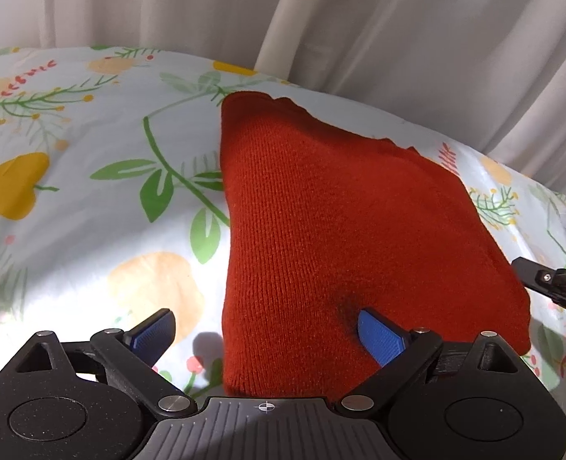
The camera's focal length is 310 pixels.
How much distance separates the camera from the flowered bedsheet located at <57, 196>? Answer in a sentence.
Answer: The depth is 19.3 centimeters.
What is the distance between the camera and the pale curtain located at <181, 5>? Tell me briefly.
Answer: 33.1 centimeters from the camera.
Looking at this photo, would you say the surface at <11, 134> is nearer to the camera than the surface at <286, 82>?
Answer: Yes.
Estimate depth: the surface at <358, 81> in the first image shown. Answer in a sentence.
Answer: The surface at <358, 81> in the first image shown sits about 45.2 centimeters away.
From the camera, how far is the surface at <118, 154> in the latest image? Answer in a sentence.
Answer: It's 23.6 centimeters away.
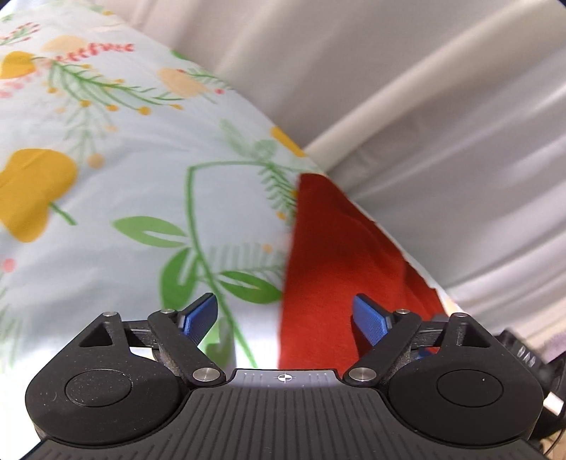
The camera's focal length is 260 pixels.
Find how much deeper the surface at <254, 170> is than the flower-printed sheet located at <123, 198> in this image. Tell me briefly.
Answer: Roughly 11.0 centimeters.
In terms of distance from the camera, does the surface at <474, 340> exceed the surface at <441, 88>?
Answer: No.
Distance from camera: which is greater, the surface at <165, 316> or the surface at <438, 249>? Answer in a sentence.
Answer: I'd go with the surface at <438, 249>.
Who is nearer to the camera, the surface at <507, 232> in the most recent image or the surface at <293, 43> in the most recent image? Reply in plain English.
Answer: Going with the surface at <293, 43> in the most recent image.
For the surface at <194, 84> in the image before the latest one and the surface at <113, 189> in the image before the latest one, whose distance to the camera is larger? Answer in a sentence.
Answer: I'd go with the surface at <194, 84> in the image before the latest one.
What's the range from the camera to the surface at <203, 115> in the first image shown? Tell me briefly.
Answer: Close to 30.0 centimeters.
